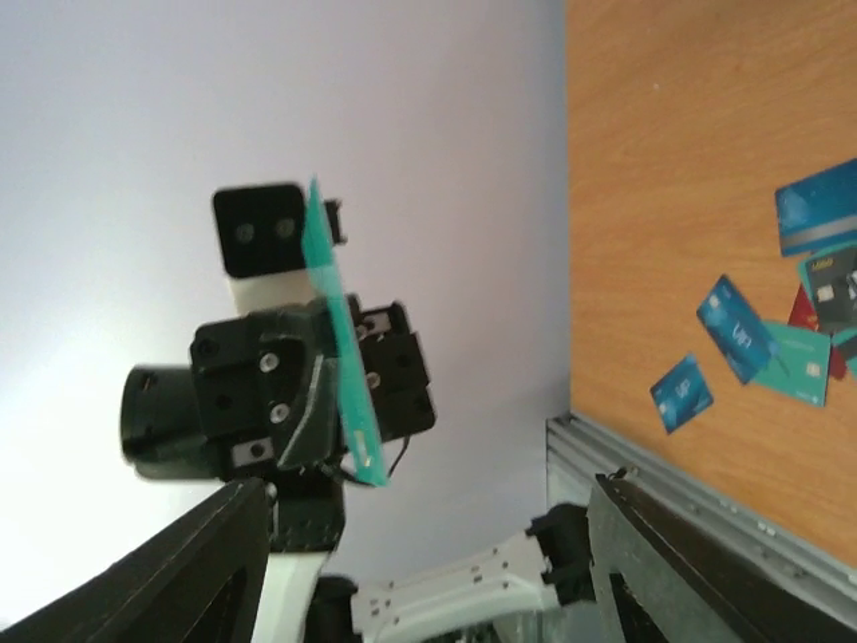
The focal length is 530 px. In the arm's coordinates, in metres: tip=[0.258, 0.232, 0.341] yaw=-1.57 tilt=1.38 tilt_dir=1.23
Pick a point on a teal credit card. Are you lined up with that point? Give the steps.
Teal credit card: pixel (796, 374)
Going straight down, the gripper lands: right of the image
Error right in the image: about -0.237 m
Error up in the image: about -0.043 m
Image right, in the arm's axes = (cos(yaw), sin(yaw)) = (cos(-1.57), sin(-1.57)) = (0.001, -1.000)
Image up, in the arm's axes = (-sin(yaw), cos(yaw)) = (1.000, 0.001)
Move = error right * image right + error up * image up = -0.237 * (0.001, -1.000) + (-0.043) * (1.000, 0.001) = (-0.043, 0.237) m
New position = tip + move = (0.258, 0.232) + (-0.043, 0.237) = (0.215, 0.469) m
Length of the move = sqrt((-0.043)^2 + 0.237^2) = 0.241 m
Lined up (within 0.02 m)? 0.241 >= 0.02, so no
